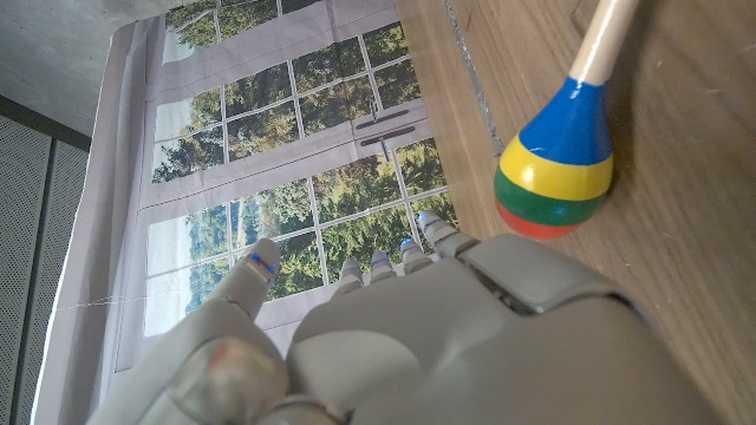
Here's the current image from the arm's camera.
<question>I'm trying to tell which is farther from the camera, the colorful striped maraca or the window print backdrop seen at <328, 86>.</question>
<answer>The window print backdrop.</answer>
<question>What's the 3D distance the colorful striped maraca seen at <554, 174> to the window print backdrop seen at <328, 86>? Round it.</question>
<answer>About 63 centimeters.</answer>
